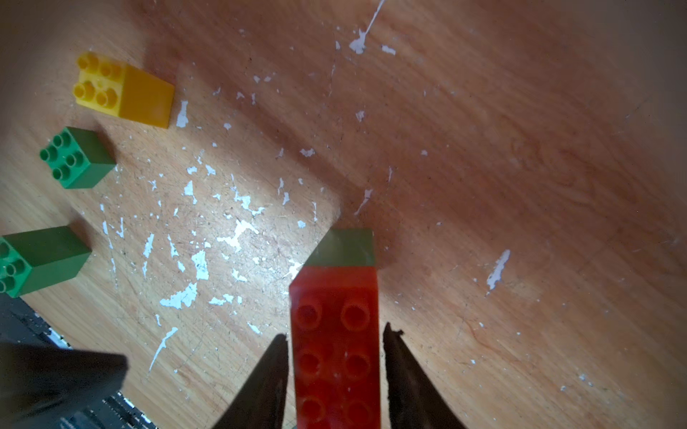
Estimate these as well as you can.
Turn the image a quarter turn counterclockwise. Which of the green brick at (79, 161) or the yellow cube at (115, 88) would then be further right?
the green brick
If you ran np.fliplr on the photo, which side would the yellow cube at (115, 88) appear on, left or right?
right
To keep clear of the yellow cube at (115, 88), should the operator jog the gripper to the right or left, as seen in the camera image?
right
